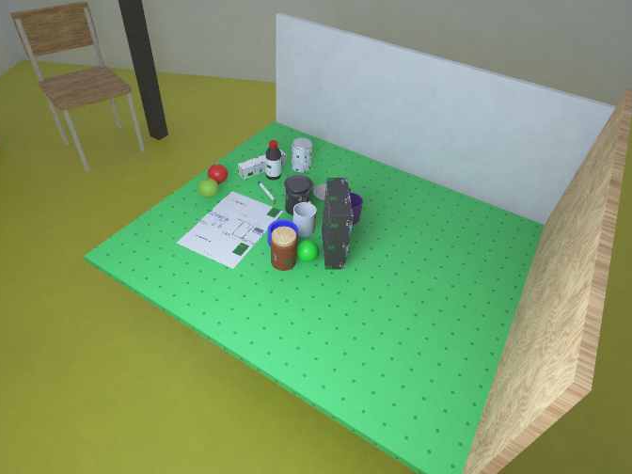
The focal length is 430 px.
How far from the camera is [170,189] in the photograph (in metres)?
2.693

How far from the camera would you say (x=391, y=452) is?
3.053 feet

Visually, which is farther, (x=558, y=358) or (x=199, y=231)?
(x=199, y=231)

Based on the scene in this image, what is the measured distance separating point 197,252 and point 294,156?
519mm

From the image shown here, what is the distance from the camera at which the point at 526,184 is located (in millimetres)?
1469

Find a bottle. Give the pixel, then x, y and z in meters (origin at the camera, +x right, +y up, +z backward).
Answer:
[273,161], at (-0.152, 0.268, -1.507)

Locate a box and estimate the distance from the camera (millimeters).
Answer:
[337,223], 1146 millimeters

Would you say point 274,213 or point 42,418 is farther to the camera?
point 42,418

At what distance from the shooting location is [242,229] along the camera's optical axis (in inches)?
54.13

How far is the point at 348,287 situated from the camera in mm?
1236

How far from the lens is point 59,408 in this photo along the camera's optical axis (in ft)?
5.554

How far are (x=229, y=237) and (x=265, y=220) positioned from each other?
0.446ft

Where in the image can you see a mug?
(305,223)

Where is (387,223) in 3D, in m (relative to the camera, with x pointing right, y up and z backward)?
(0.237, 0.047, -1.442)

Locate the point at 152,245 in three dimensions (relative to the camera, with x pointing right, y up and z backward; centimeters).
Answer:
(-49.8, -2.6, -129.7)

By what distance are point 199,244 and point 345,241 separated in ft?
1.493

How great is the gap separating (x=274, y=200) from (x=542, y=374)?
39.45 inches

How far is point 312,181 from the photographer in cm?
152.0

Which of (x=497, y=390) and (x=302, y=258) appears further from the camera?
(x=302, y=258)

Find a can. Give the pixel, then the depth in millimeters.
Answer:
(301, 155), 1551 millimeters

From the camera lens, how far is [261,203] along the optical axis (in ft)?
4.821
